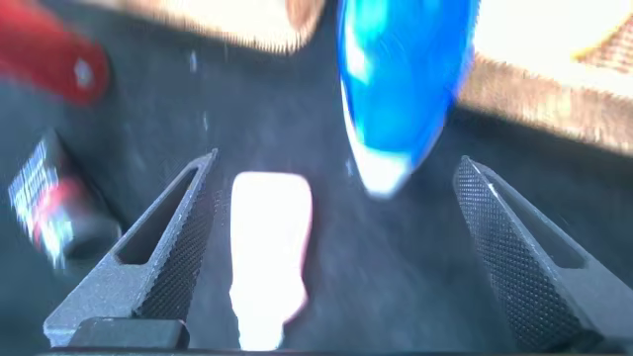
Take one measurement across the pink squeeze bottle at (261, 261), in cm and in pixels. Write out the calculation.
Actual span ≈ 4.8 cm
Opposite edges: (233, 261), (303, 262)
Apparent span = √((303 − 233)² + (262 − 261)²) = 70 px
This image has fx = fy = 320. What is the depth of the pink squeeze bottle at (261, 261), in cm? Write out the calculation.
Distance = focal length × actual span / apparent span = 320 × 4.8 / 70 = 21.9 cm
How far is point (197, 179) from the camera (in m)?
0.10
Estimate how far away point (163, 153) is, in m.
0.26
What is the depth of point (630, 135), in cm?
18.6
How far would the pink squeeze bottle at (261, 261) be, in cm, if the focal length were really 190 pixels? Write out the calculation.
Distance = focal length × actual span / apparent span = 190 × 4.8 / 70 = 13.0 cm
